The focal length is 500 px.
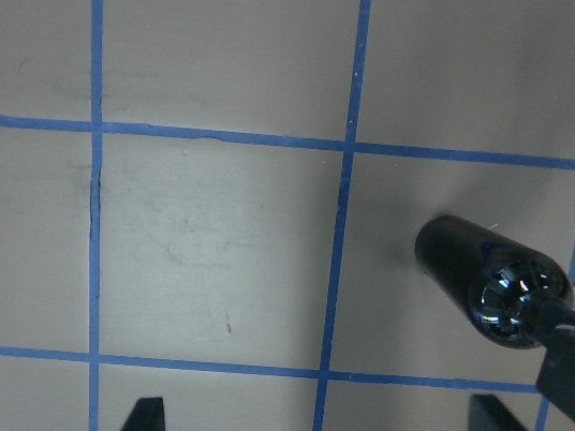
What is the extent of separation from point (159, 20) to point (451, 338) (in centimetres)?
42.3

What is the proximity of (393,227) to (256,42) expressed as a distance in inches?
8.65

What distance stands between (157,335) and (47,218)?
160 mm

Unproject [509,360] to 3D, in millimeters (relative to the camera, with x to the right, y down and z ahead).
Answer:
(233, 153, 523)

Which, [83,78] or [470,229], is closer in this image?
[470,229]

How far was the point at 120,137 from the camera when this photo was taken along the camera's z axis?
0.471 meters

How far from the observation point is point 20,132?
0.467 m

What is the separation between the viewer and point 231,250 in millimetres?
494

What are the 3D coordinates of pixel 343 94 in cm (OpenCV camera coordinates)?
(5.3, -11.3, 47.0)

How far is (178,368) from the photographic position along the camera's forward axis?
515mm

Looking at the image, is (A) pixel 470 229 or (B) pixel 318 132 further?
(B) pixel 318 132

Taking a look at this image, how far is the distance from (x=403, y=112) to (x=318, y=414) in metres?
0.325

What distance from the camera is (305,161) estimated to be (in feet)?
1.575

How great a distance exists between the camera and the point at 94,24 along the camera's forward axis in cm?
45.2

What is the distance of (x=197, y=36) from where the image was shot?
17.97 inches

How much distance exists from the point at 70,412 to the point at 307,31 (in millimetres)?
458

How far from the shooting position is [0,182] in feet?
1.557

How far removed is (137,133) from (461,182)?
316mm

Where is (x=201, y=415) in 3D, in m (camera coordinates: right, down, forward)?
(-0.092, 0.214, 0.525)

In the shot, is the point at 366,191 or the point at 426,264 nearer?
the point at 426,264

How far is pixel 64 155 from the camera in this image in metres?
0.472
